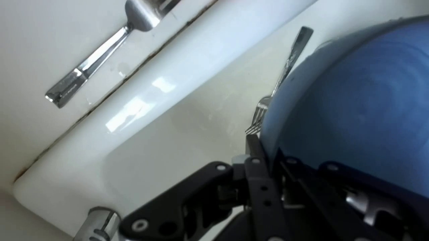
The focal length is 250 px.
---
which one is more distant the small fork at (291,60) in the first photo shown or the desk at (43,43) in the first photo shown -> The small fork
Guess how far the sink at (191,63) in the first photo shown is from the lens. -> Around 8.1 inches
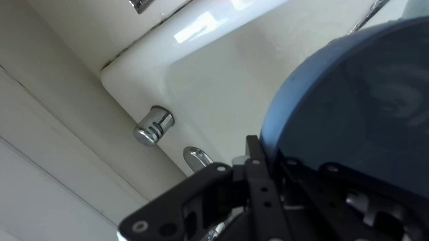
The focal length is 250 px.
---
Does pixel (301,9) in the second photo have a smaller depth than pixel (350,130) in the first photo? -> No
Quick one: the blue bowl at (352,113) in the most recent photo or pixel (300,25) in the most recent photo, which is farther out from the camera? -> Pixel (300,25) in the most recent photo
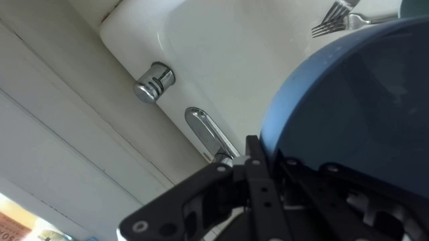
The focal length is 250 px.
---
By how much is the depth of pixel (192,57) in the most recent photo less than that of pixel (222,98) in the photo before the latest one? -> 2.4 inches
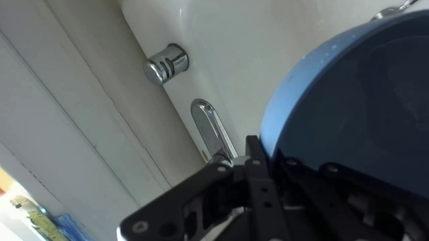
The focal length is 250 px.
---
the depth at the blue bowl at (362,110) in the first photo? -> Around 6.9 inches
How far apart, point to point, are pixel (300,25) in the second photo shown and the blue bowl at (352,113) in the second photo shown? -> Around 10.5 inches
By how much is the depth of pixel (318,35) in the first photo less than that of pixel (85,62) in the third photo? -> 2.3 inches
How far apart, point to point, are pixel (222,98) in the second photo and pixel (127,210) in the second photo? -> Around 11.0 inches
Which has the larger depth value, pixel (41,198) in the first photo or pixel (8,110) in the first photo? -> Pixel (41,198) in the first photo
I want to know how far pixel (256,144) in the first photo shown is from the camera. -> Around 6.0 inches
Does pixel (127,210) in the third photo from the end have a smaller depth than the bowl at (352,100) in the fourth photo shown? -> No
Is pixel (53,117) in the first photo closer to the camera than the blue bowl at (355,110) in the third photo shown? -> No
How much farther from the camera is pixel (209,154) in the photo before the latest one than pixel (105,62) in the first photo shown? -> 12.4 inches
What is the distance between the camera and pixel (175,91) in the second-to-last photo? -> Around 17.0 inches
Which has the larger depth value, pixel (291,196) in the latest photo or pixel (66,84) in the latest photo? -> Pixel (66,84) in the latest photo
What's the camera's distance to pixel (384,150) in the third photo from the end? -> Around 7.4 inches
